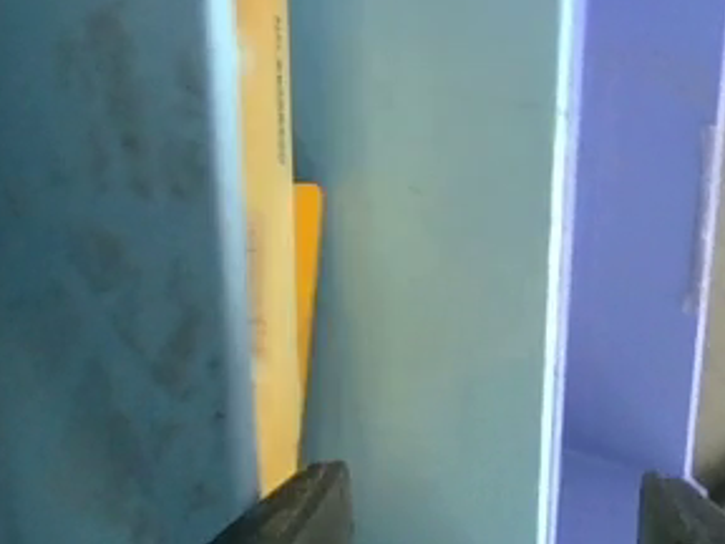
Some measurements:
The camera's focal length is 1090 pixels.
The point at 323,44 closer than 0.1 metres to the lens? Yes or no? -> no
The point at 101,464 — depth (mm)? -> The camera is 150 millimetres from the point at 101,464.
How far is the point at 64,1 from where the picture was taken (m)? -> Somewhere near 0.132 metres.
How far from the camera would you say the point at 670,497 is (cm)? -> Roughly 12.5 centimetres from the viewpoint.
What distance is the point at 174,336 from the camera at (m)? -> Its depth is about 0.133 metres.
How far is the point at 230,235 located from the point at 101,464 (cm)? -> Roughly 4.4 centimetres in a straight line.
